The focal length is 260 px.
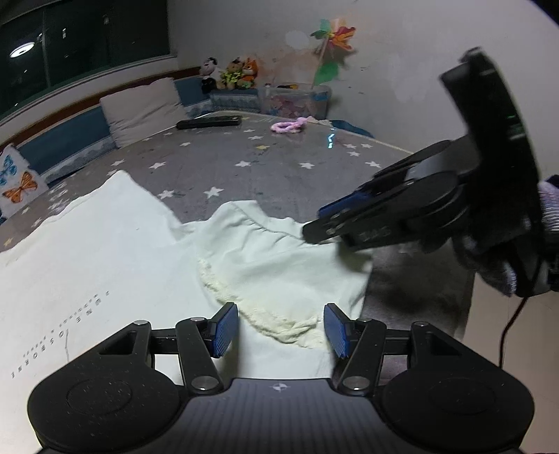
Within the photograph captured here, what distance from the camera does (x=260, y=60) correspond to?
5.258 feet

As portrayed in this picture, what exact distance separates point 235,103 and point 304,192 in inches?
69.86

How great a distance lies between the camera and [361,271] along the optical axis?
192mm

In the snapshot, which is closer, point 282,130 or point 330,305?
point 330,305

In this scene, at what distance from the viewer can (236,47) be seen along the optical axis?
5.339 ft

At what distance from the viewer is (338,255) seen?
19.6 centimetres

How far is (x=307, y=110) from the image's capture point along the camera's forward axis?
1.400 meters

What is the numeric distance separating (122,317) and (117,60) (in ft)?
9.270

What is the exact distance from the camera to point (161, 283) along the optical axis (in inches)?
7.88

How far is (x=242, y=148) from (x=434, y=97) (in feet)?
4.095

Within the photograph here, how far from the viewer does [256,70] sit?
1.668 m

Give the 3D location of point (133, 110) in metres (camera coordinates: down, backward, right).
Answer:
(-0.910, -1.375, -0.999)

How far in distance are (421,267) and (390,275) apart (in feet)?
0.119

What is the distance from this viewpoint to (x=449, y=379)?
5.2 cm

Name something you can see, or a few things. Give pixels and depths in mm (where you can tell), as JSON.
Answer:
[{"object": "clear plastic box", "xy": [297, 101]}, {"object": "colourful paper pinwheel", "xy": [332, 38], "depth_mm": 1124}]

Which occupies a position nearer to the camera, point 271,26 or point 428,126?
point 428,126

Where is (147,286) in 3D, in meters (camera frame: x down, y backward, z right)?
(0.035, -0.199, -0.114)

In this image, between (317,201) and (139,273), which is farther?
(317,201)
